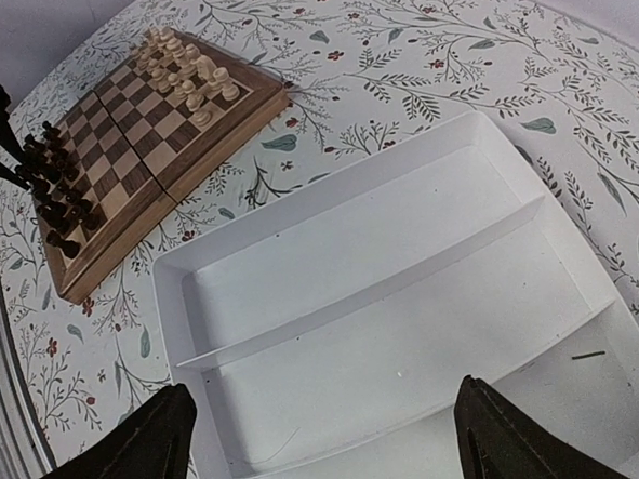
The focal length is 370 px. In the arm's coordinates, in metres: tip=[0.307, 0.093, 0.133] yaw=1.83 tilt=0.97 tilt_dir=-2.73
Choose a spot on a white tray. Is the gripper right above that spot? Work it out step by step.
White tray: pixel (329, 317)
Where the gripper would land: (369, 405)
Error right in the image: about -0.022 m
Error up in the image: about 0.057 m
Image right, in the arm's axes = (cos(yaw), sin(yaw)) = (cos(1.83), sin(1.83)) = (-0.256, 0.967)
Image up, in the arm's axes = (-sin(yaw), cos(yaw)) = (-0.967, -0.256)
Move = error right * image right + error up * image up = -0.022 * (-0.256, 0.967) + 0.057 * (-0.967, -0.256) = (-0.049, -0.036) m
Goal = tip + move = (0.307, 0.093) + (-0.049, -0.036) = (0.258, 0.057) m
Length of the move = sqrt((-0.049)^2 + (-0.036)^2) = 0.061 m
Lined up (within 0.02 m)? 0.061 >= 0.02, so no
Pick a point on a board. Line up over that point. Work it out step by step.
Board: pixel (134, 144)
Where the gripper would land: (369, 405)
Error right in the image: about -0.213 m
Error up in the image: about 0.233 m
Image right, in the arm's axes = (cos(yaw), sin(yaw)) = (cos(1.83), sin(1.83)) = (-0.256, 0.967)
Image up, in the arm's axes = (-sin(yaw), cos(yaw)) = (-0.967, -0.256)
Move = error right * image right + error up * image up = -0.213 * (-0.256, 0.967) + 0.233 * (-0.967, -0.256) = (-0.171, -0.266) m
Goal = tip + move = (0.307, 0.093) + (-0.171, -0.266) = (0.136, -0.173) m
Length of the move = sqrt((-0.171)^2 + (-0.266)^2) = 0.316 m
Lined up to begin with (within 0.02 m)? 0.316 >= 0.02, so no
